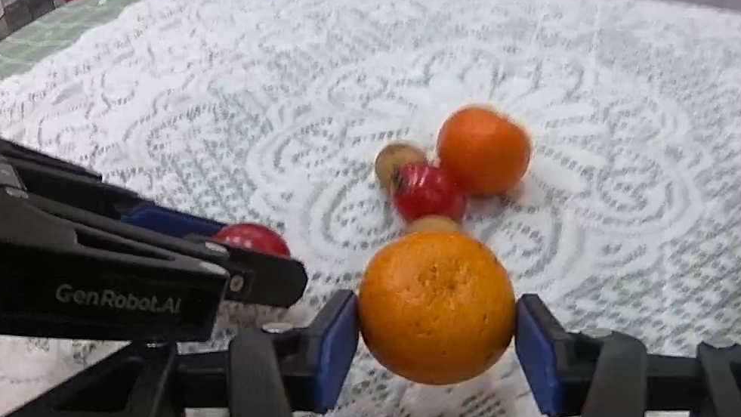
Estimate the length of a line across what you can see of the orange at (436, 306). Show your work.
Actual span ≈ 4.0 cm
Edge pixels: (436, 232), (436, 384)
Apparent span = 384 − 232 = 152 px
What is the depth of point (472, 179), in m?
0.259
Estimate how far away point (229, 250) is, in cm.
16.5
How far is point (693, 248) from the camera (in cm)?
24.0
